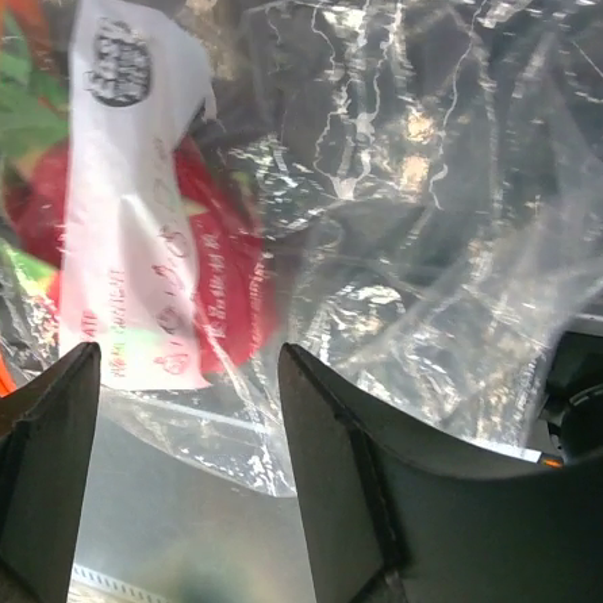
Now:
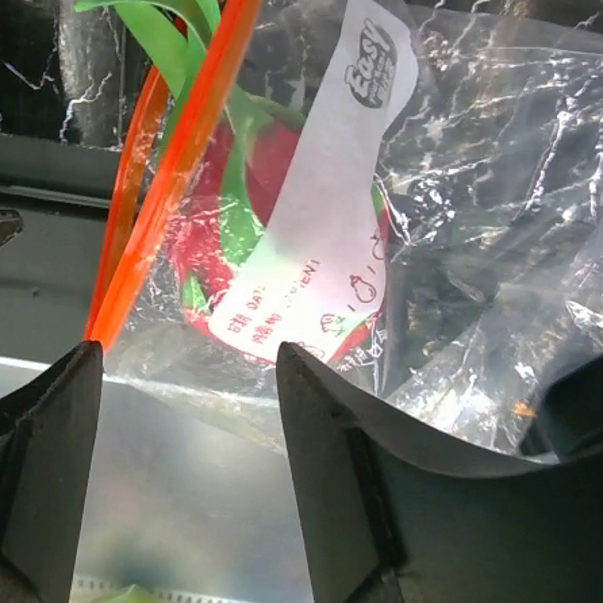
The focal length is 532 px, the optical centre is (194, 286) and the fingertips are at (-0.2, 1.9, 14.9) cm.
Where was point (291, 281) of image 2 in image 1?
[109, 298]
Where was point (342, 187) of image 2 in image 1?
[115, 192]
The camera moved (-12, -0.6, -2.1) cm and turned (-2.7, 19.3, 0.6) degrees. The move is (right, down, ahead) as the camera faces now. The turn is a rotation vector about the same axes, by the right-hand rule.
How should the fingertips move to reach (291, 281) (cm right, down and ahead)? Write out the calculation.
In image 1: (109, 298)
Lens distortion: small
Corrected for the turn = (109, 298) rotated by (2.7, -19.3, -0.6) degrees = (-93, 275)
Parallax in x = -93 - 291 = -384 px
Pixels from centre = -93 - 194 = -287 px
Depth = (focal length * move right - pixels from centre * move ahead) / parallax = (532 * (-12) - (-287) * (-2.1)) / (-384) = (-6384 - 602.7) / (-384) = -6986.7 / (-384) = 18.2 cm
Right of the camera = (x - centre x) * depth / focal length = (291 - 194) * 18.2 / 532 = 3.3 cm
Down from the camera = (y - centre y) * depth / focal length = (281 - 286) * 18.2 / 532 = -0.2 cm
From the fingertips = (right, down, depth) - fingertips = (3.3, -0.2, 18.2) - (-0.2, 1.9, 14.9) = (3.5, -2.1, 3.3) cm
Between the fingers? no
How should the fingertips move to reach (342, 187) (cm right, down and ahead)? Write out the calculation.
In image 1: (115, 192)
Lens distortion: small
Corrected for the turn = (115, 192) rotated by (2.7, -19.3, -0.6) degrees = (-89, 155)
Parallax in x = -89 - 342 = -431 px
Pixels from centre = -89 - 194 = -283 px
Depth = (focal length * move right - pixels from centre * move ahead) / parallax = (532 * (-12) - (-283) * (-2.1)) / (-431) = (-6384 - 594.3) / (-431) = -6978.3 / (-431) = 16.2 cm
Right of the camera = (x - centre x) * depth / focal length = (342 - 194) * 16.2 / 532 = 4.5 cm
Down from the camera = (y - centre y) * depth / focal length = (187 - 286) * 16.2 / 532 = -3.0 cm
From the fingertips = (right, down, depth) - fingertips = (4.5, -3.0, 16.2) - (-0.2, 1.9, 14.9) = (4.7, -4.9, 1.3) cm
Between the fingers? no
